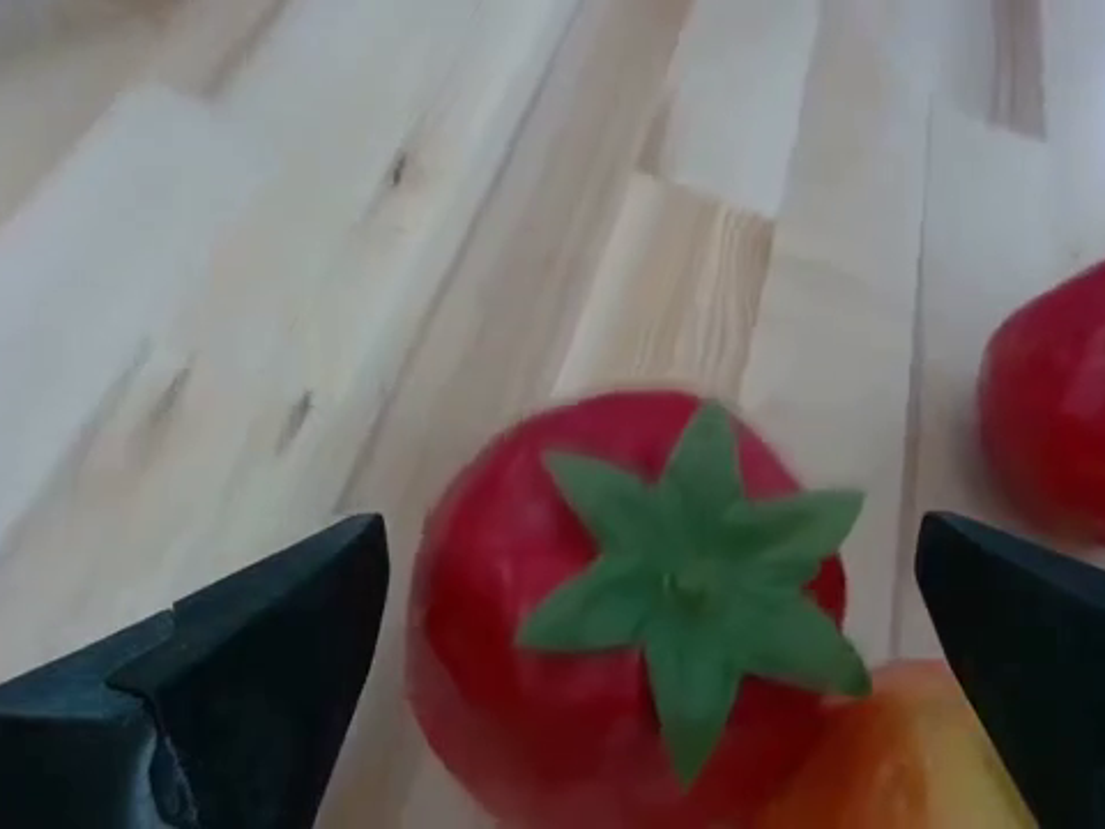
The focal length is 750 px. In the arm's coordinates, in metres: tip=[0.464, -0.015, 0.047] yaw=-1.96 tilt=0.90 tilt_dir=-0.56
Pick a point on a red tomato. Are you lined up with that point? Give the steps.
Red tomato: at (634, 611)
Spot straight below the gripper: (653, 552)
Offset right in the picture: about -0.006 m
Offset up in the picture: about -0.012 m
Picture right, in the arm's axes = (cos(yaw), sin(yaw)) = (cos(-1.96), sin(-1.96)) = (-0.379, -0.925)
Picture up, in the arm's axes = (-sin(yaw), cos(yaw)) = (0.925, -0.379)
Move = offset right * picture right + offset up * picture up = -0.006 * (-0.379, -0.925) + (-0.012) * (0.925, -0.379) = (-0.009, 0.010) m
New position = tip + move = (0.464, -0.015) + (-0.009, 0.010) = (0.455, -0.005) m
Length of the move = sqrt((-0.009)^2 + 0.010^2) = 0.013 m
Lined up (within 0.02 m)? 0.013 < 0.02, so yes
